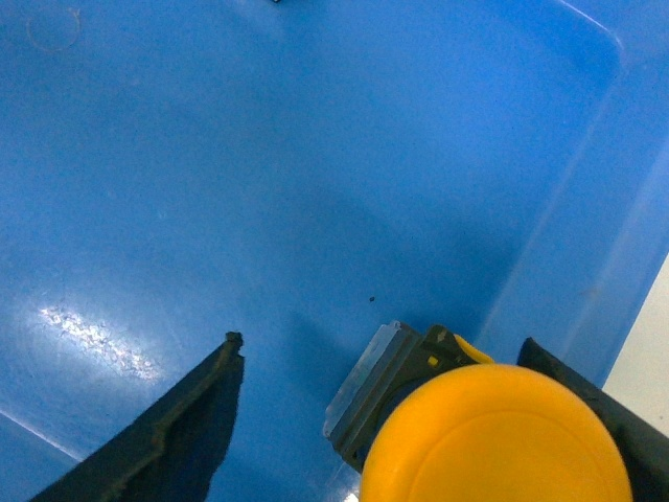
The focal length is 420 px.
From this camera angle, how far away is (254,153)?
0.138 m

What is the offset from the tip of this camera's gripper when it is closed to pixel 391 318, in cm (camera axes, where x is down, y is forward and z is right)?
(-0.6, 3.3, 0.7)

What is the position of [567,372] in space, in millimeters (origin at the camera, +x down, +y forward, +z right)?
(22, 88, 47)

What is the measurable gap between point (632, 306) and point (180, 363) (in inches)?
5.02

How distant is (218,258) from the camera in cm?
13.3

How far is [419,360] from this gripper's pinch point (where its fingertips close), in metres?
0.010

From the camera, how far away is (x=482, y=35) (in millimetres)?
148

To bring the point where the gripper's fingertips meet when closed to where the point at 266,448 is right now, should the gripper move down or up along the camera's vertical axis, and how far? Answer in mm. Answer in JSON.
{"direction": "down", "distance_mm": 31}

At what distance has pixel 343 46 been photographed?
0.144 metres

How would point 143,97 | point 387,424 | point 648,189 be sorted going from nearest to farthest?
point 387,424
point 648,189
point 143,97

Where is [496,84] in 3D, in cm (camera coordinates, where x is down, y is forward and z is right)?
(-6.3, 14.6, 5.4)

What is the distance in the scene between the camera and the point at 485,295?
137mm

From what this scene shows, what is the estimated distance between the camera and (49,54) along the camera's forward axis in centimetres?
13.7

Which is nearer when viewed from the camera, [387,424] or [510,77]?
[387,424]

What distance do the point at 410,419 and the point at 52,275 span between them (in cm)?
12.1

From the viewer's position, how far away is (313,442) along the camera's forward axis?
12.7 cm

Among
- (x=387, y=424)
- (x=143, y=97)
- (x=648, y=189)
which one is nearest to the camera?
(x=387, y=424)

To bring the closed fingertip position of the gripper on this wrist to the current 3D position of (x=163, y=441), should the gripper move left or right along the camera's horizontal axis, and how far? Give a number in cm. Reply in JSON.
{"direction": "left", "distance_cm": 3.8}

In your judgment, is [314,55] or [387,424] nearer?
[387,424]

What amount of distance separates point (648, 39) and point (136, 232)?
179 millimetres

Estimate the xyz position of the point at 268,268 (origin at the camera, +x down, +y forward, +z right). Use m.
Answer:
(0.001, 0.134, -0.023)

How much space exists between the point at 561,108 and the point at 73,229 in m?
0.167

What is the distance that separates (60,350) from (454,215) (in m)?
0.129

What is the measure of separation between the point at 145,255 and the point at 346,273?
6.3 centimetres

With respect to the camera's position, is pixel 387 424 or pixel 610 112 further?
pixel 610 112

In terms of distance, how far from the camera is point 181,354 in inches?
5.06

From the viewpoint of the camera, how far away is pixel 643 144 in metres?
0.126
